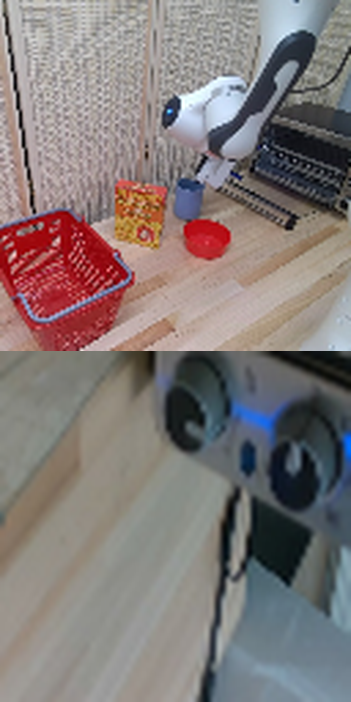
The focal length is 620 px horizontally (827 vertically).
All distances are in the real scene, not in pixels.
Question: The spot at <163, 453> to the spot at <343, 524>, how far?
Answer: 16.6 centimetres

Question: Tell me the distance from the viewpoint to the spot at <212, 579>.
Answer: 68.2 centimetres

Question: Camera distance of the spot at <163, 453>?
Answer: 47.6 centimetres

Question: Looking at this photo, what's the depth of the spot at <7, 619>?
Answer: 33.7 centimetres

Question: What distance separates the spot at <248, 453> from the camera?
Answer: 36.8 centimetres

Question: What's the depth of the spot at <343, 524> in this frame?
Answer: 35.2 centimetres

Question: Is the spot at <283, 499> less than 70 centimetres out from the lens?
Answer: yes

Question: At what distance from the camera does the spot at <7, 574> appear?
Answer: 32.7 centimetres

